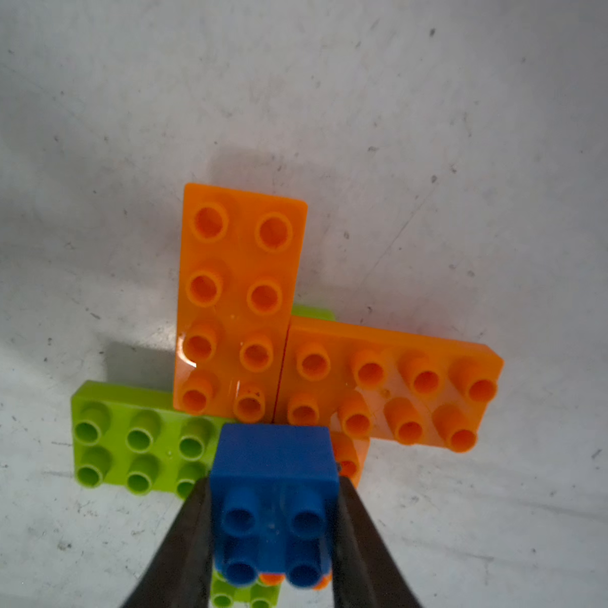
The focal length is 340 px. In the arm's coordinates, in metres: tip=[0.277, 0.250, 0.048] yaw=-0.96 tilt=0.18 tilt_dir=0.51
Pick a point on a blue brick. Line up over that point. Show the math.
Blue brick: pixel (273, 457)
Where the gripper would land: (280, 498)
Offset right in the picture ~ -0.002 m
Offset up in the picture ~ 0.016 m
Picture right, in the arm's axes = (cos(yaw), sin(yaw)) = (cos(-0.96), sin(-0.96)) = (0.574, -0.819)
Picture up, in the arm's axes = (-sin(yaw), cos(yaw)) = (0.819, 0.574)
Move = offset right * picture right + offset up * picture up = -0.002 * (0.574, -0.819) + 0.016 * (0.819, 0.574) = (0.012, 0.011) m
Goal = tip + move = (0.277, 0.250) + (0.012, 0.011) = (0.289, 0.261) m
Length of the move = sqrt(0.012**2 + 0.011**2) = 0.016 m
Lined up before moving (within 0.02 m)? 0.016 < 0.02, so yes
